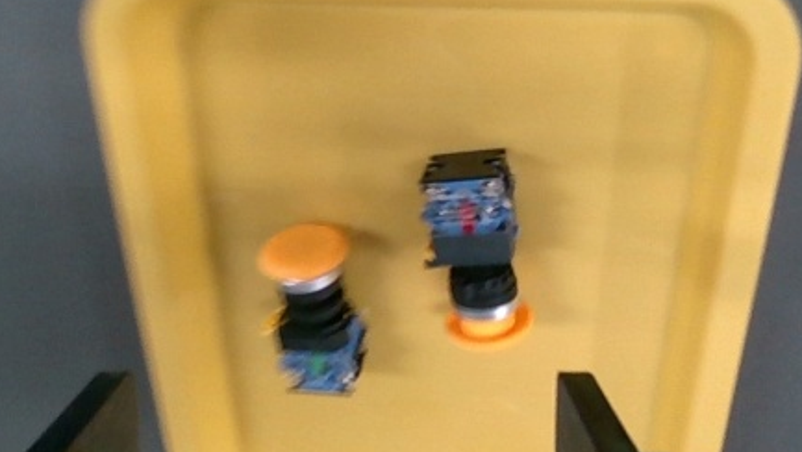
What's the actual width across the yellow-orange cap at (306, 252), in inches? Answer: 1.5 in
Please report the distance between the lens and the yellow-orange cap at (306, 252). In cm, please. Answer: 31.5 cm
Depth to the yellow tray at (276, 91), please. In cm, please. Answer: 31.1 cm
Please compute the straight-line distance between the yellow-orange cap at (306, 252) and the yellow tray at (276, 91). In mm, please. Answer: 72 mm
